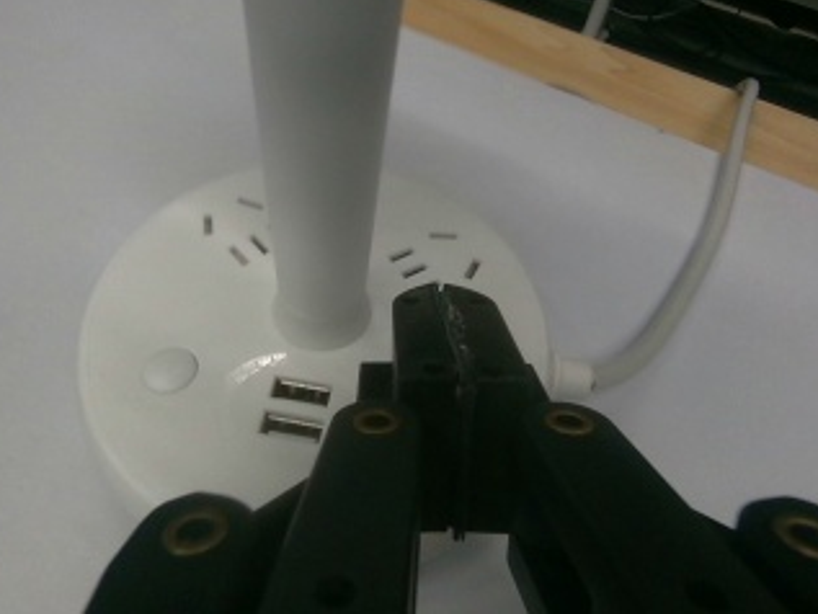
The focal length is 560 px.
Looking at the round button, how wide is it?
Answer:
1.2 cm.
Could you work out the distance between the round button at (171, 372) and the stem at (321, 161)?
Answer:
6.4 cm.
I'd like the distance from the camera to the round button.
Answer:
12.7 cm.
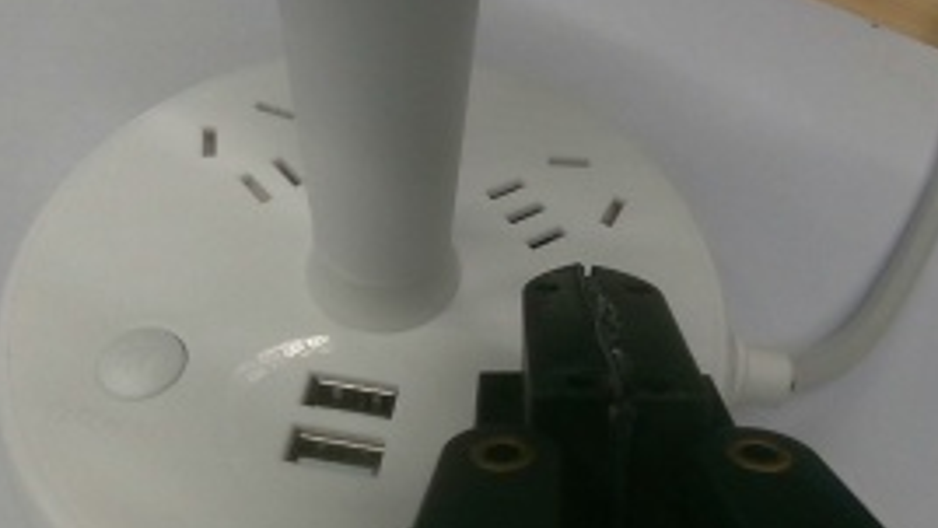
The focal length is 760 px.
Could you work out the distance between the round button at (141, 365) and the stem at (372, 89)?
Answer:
5.6 cm.
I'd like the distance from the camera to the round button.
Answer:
10.9 cm.
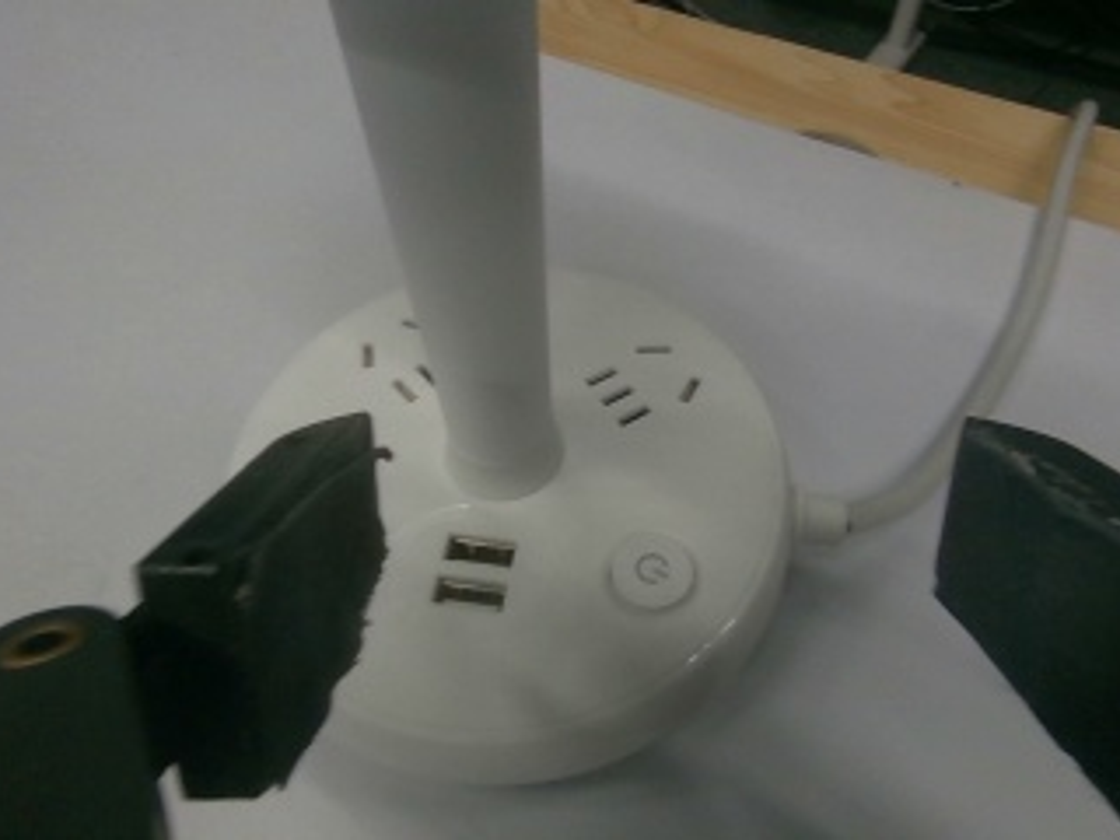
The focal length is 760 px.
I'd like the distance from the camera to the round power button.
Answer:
14.0 cm.
